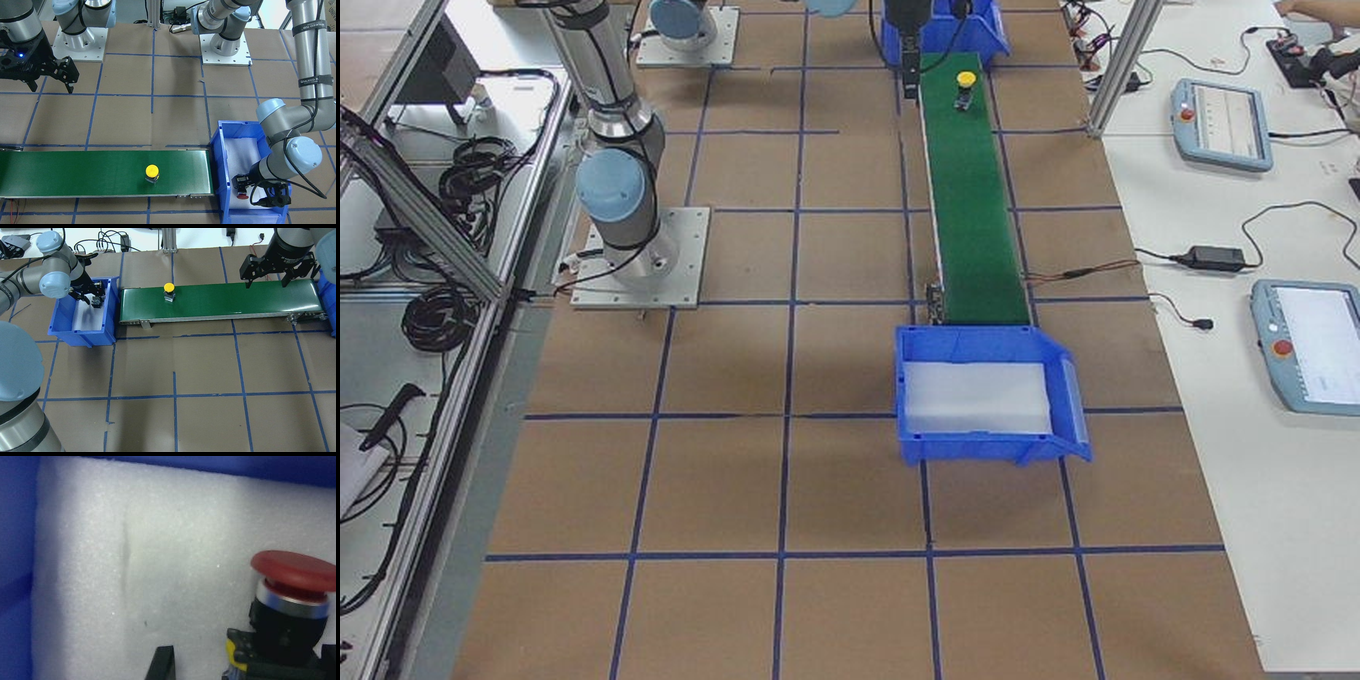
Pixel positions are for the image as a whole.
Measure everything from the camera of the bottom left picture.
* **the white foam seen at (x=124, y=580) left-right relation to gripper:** left
